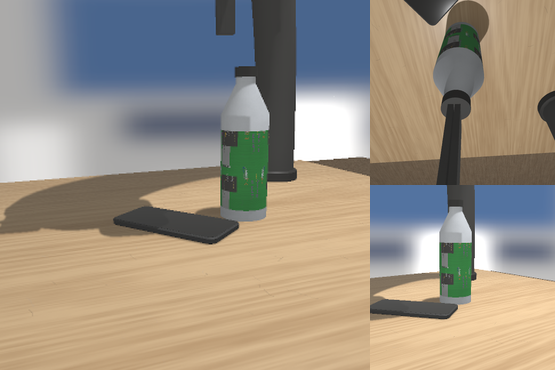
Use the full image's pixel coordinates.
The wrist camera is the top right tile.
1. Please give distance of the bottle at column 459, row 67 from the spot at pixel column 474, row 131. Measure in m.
0.321
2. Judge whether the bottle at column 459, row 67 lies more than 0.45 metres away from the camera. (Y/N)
N
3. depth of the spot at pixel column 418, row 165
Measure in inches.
79.4
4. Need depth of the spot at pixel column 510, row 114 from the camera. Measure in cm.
45.4
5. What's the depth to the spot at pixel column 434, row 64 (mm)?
379
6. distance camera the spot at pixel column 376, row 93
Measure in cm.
42.6
